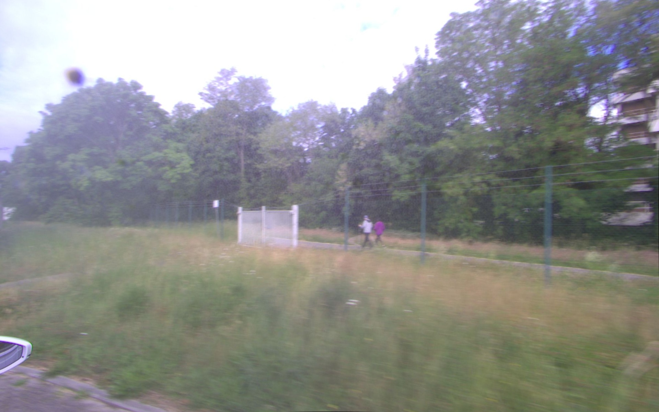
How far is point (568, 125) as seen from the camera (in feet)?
45.8

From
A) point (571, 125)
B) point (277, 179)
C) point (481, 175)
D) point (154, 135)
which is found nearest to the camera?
point (571, 125)

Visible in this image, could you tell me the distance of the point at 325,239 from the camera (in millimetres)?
21971

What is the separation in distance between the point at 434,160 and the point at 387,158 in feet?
13.7

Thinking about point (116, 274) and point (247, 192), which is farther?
point (247, 192)

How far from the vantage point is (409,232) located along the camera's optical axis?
2455 cm

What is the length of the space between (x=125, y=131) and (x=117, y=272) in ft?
97.6

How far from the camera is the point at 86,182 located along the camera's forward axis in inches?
1034

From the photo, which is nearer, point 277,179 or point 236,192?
point 277,179

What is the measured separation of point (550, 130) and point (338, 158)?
57.3ft

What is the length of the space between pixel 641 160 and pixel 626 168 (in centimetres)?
69

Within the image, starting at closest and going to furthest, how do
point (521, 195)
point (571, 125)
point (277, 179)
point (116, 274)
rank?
point (116, 274), point (571, 125), point (521, 195), point (277, 179)

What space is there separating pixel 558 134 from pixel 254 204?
36305mm

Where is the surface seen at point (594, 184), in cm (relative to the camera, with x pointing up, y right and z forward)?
(114, 1121, 1427)

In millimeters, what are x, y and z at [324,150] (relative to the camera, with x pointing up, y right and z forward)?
(5623, -495, 31935)

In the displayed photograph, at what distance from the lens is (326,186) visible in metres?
29.7

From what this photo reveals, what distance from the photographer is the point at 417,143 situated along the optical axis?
21259 millimetres

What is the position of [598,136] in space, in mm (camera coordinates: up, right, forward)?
(3193, 11747, 14738)

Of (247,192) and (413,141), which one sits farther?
(247,192)

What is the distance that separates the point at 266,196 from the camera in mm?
43496

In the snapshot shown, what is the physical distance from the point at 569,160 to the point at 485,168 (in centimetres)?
405

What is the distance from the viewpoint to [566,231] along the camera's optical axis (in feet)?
56.6

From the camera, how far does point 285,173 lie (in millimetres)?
38013
